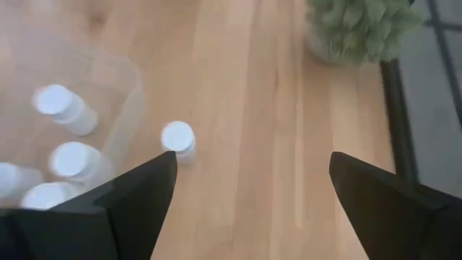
If this photo were printed on thin paper and viewed from the printed side, on which side would the plant be: left or right?
A. right
B. left
Answer: A
To line the plant up horizontally with the loose bottle at <177, 137> in the image, which way should it not slide, right or left?
A. left
B. right
Answer: B
If someone viewed this photo upside down, would the loose bottle at <177, 137> look higher than the plant to them?
A. no
B. yes
Answer: B
After mirroring the image top-to-bottom, which would appear higher, the plant or the loose bottle at <177, 137>?
A. the loose bottle
B. the plant
Answer: A
